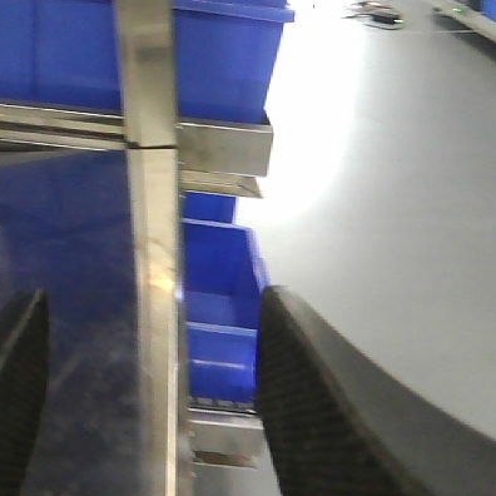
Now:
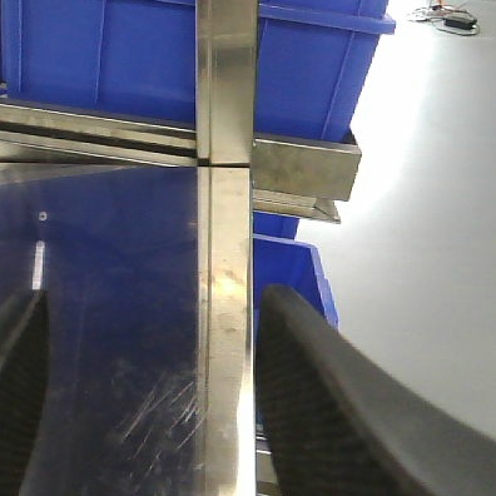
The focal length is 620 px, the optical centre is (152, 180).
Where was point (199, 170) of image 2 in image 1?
[129, 153]
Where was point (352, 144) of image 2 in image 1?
[266, 124]
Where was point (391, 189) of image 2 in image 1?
[322, 175]
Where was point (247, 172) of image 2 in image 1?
[173, 152]
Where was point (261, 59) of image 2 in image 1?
[180, 48]
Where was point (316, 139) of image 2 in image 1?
[234, 121]
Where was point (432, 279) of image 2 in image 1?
[361, 256]
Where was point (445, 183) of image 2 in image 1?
[371, 167]
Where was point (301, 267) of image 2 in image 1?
[240, 248]
